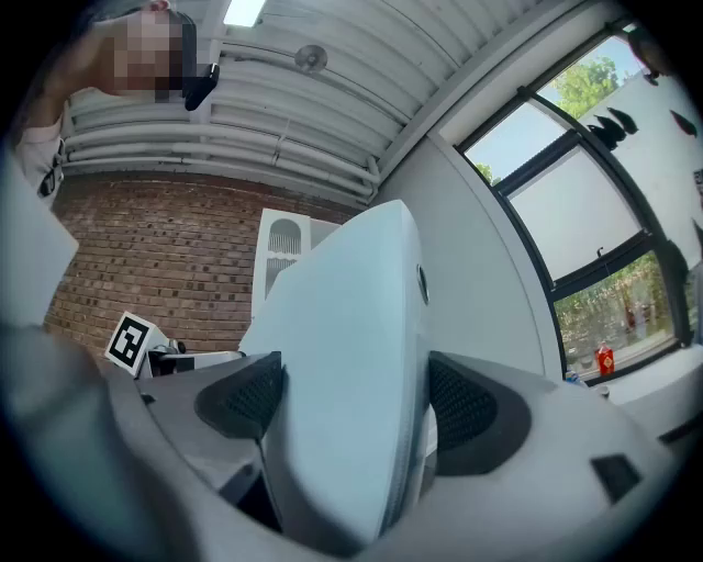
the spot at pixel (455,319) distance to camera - 102 centimeters
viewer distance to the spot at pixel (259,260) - 79 centimeters
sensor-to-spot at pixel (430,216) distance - 126 centimeters
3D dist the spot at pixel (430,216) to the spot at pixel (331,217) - 97 centimeters
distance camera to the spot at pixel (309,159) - 131 centimeters
